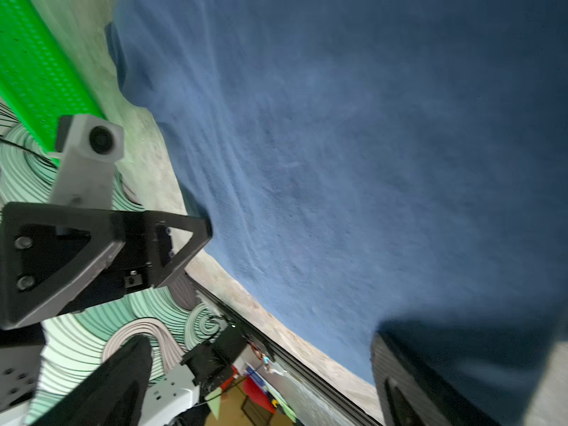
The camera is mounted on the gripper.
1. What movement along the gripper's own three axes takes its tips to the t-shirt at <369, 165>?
right 31 mm, up 69 mm, forward 2 mm
